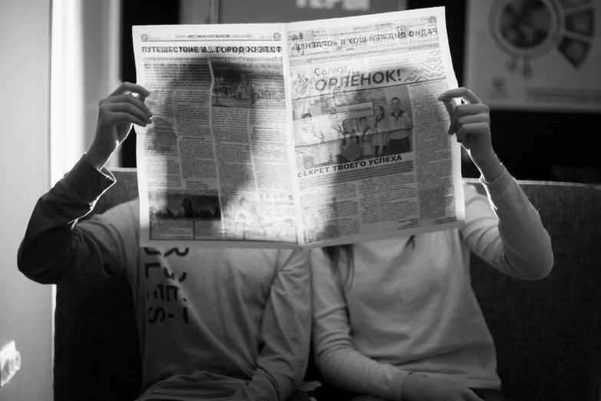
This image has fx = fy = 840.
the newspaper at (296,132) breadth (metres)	0.57
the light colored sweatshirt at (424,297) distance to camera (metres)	1.73
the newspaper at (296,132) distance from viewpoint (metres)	1.54
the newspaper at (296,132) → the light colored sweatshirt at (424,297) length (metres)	0.46
